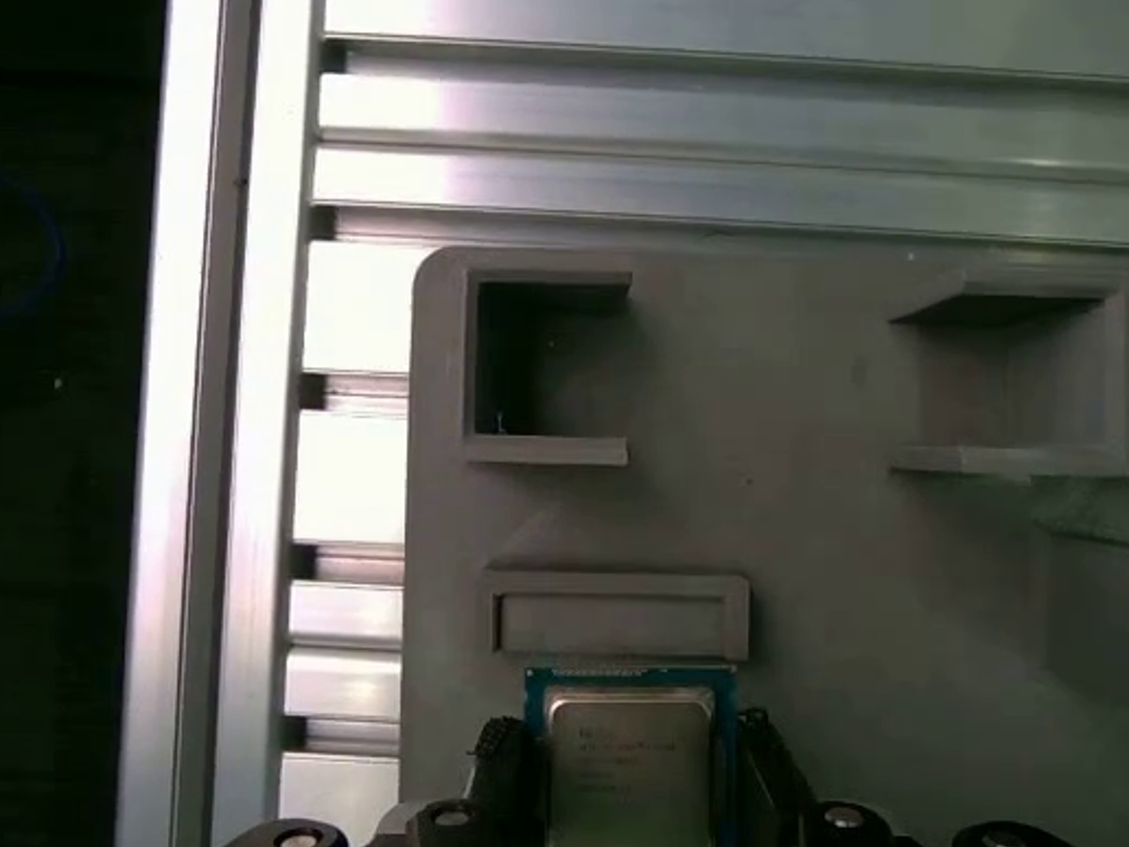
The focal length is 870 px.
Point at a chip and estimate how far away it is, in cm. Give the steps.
Location: (635, 760)
Endpoints: (548, 772), (725, 772)
Size in the image = 725 − 548 = 177 px
True size ≈ 3.0 cm
Depth = focal length × true size ÷ size in the image = 870 × 3.0 ÷ 177 = 14.7 cm
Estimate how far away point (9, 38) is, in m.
1.072
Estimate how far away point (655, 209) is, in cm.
20.4
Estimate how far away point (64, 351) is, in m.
1.064
